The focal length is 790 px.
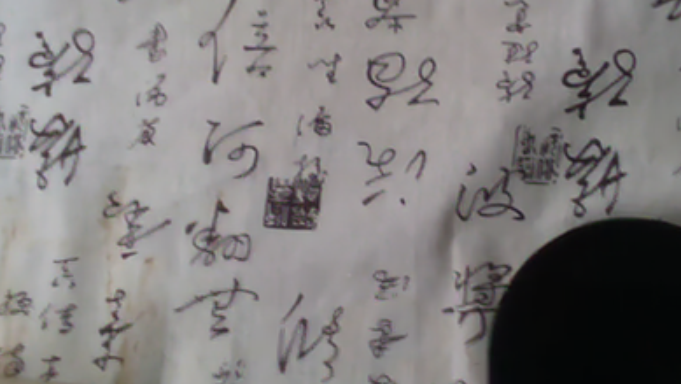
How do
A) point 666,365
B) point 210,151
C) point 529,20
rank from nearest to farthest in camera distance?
point 666,365, point 529,20, point 210,151

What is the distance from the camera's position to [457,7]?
0.427 metres

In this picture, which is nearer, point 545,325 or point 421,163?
point 545,325

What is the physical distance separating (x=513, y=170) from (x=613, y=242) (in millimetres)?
63

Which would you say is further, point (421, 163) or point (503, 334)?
point (421, 163)

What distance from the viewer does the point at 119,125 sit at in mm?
455

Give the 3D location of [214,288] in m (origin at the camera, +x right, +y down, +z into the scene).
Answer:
(-0.068, 0.052, 0.436)

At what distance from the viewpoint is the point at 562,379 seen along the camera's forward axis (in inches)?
15.37

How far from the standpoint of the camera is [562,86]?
0.408 meters

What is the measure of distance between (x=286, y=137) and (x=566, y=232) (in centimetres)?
16.1

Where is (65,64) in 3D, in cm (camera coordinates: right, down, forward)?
(-15.6, -7.3, 46.6)

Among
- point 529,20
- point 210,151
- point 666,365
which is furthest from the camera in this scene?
point 210,151

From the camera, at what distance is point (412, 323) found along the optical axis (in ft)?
1.375

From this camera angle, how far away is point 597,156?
0.413 m

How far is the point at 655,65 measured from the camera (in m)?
0.407

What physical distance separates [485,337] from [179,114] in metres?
0.208

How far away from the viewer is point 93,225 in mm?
452

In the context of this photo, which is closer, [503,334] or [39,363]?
[503,334]

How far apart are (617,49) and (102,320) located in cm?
31.3

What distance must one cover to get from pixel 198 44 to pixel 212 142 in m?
0.057

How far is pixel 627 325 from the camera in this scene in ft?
1.278

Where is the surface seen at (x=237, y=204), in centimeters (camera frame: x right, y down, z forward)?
(-5.7, 0.7, 44.0)

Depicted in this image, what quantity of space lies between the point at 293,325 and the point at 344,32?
0.535 feet
